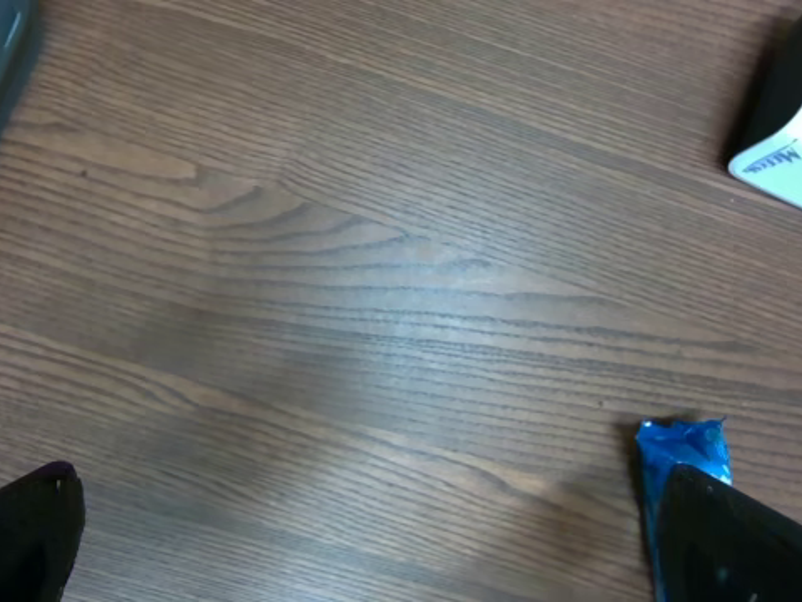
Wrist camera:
How far ahead of your fingertips is the blue packet at (687, 442), counting only the way the gripper faces? A rough figure will do.
Answer:
19 centimeters
Camera view: the blue packet at (687, 442) left or right of the gripper?
Answer:
right
